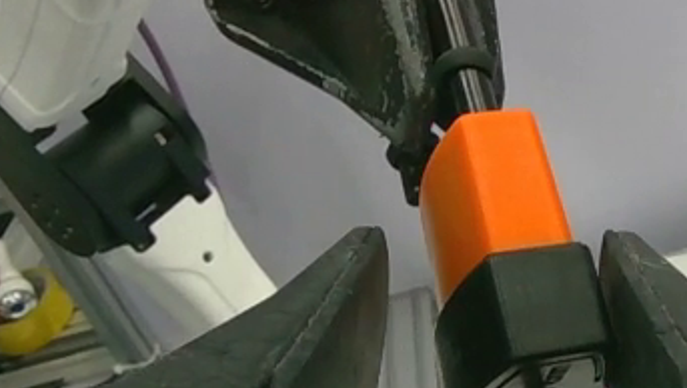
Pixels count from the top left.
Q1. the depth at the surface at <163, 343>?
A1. It's 36.6 inches away.

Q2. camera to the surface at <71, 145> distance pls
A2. The depth is 20.5 inches.

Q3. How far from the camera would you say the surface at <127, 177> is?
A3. 20.8 inches.

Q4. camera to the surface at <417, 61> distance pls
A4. The depth is 5.9 inches.

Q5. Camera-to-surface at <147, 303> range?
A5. Roughly 35.5 inches.

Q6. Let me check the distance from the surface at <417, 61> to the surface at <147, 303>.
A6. Approximately 31.0 inches.

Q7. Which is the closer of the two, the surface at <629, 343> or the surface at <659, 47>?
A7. The surface at <629, 343> is closer to the camera.

